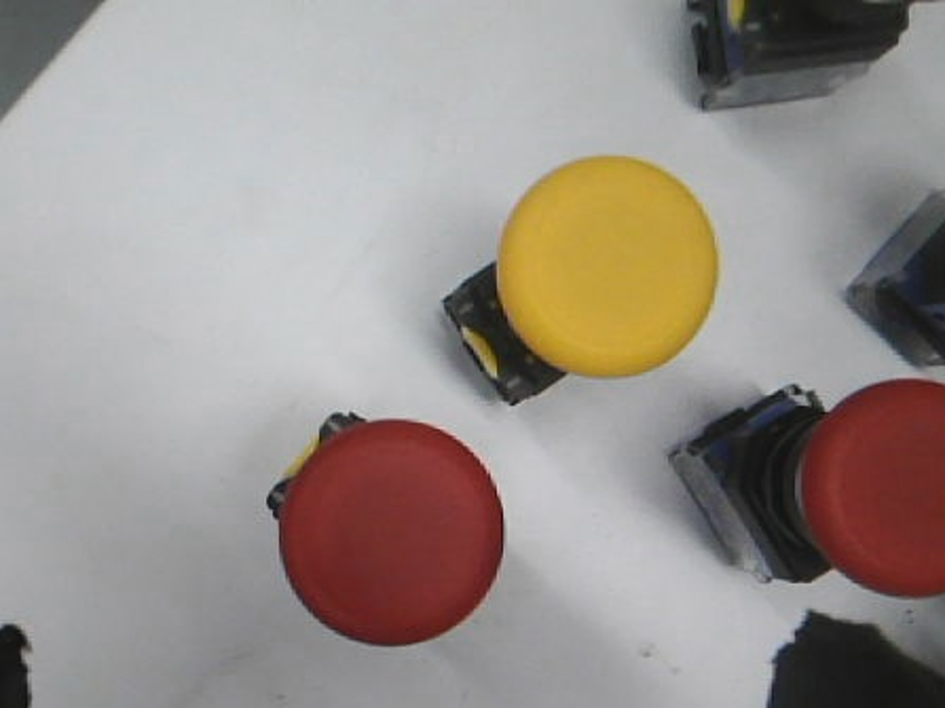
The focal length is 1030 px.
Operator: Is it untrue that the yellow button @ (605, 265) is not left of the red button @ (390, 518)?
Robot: no
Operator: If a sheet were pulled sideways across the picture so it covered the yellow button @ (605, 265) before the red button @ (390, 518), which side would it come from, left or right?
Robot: right
